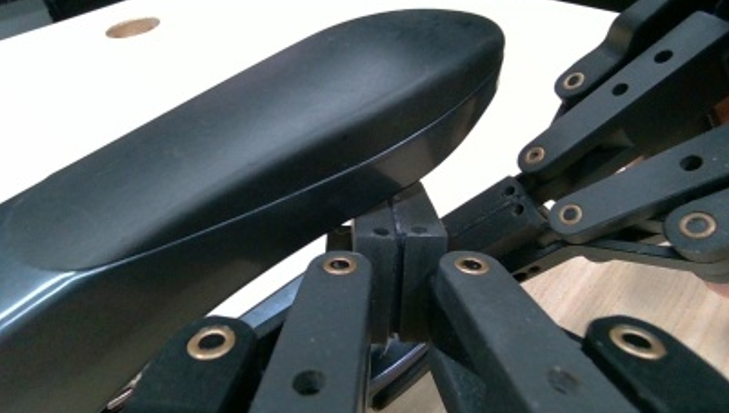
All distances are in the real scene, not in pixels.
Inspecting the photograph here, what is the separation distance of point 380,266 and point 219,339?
0.109ft

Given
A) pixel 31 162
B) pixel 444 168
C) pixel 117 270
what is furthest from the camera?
pixel 31 162

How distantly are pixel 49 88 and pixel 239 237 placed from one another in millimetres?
298

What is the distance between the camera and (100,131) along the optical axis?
234mm

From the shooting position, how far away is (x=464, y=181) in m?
0.19

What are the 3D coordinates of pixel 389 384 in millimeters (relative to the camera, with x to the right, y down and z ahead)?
(8, 54, 120)

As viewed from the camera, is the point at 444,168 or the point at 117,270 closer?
the point at 117,270

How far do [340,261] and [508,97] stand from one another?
196 millimetres

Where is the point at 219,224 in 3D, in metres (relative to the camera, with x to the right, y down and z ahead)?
(-0.028, 0.004, 0.077)

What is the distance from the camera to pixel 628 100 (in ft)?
0.30

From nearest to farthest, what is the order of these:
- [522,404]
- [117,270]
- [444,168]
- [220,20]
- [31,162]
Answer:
[522,404] < [117,270] < [444,168] < [31,162] < [220,20]

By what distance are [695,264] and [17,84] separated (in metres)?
0.40

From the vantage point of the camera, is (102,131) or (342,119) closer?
(342,119)

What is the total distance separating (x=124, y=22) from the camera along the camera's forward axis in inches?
14.29

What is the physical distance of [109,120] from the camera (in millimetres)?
242

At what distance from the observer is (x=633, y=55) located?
0.319ft

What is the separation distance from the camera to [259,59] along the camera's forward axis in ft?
0.95

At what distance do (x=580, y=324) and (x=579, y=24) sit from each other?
0.26 m

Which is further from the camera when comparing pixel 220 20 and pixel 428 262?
pixel 220 20

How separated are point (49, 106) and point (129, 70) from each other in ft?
0.19

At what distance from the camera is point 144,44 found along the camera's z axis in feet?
1.06

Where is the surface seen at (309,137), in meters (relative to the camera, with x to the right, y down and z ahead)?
(-0.010, -0.013, 0.073)

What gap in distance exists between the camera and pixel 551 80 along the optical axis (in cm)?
24.3
